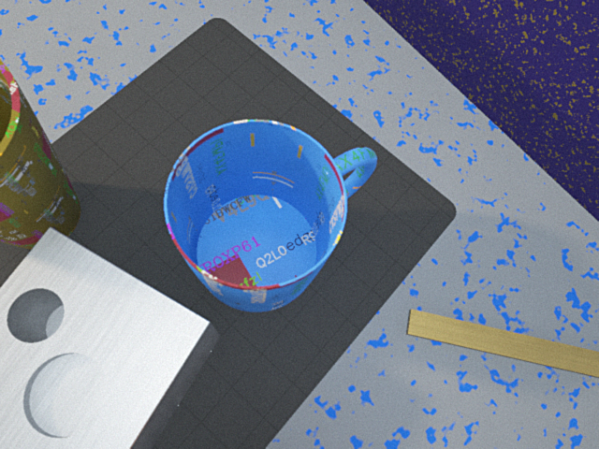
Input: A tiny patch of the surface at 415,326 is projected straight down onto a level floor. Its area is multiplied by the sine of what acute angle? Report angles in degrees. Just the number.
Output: 90
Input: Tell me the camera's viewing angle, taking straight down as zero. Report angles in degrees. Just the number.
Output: 19
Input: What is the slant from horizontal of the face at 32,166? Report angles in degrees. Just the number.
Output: 83
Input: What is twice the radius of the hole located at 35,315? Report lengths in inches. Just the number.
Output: 1
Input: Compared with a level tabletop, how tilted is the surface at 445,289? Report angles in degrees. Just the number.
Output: 0
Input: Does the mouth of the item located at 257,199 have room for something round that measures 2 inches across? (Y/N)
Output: Y
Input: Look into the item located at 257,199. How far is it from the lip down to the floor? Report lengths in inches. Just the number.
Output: 4
